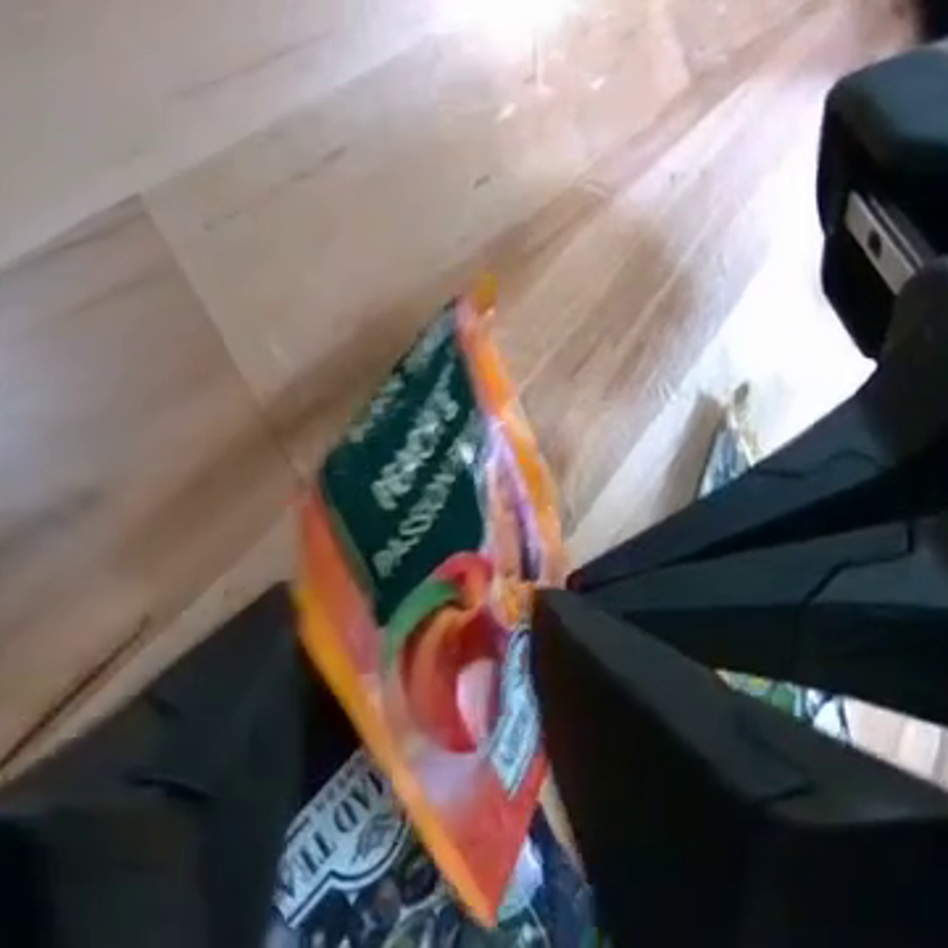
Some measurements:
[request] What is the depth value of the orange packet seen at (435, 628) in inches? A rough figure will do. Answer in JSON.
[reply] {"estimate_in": 4}
